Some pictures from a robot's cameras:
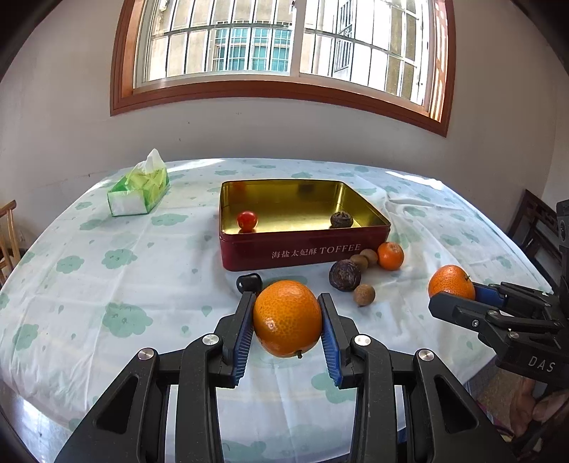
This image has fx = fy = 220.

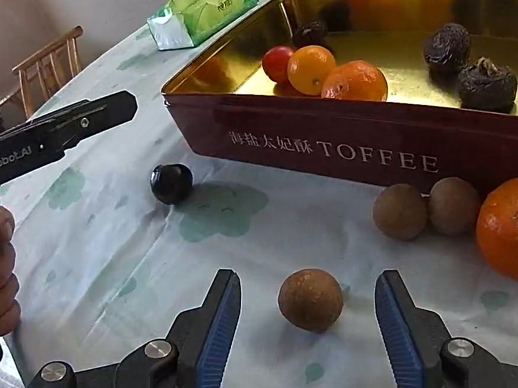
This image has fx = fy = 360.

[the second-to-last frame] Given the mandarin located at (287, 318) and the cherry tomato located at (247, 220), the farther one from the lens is the cherry tomato.
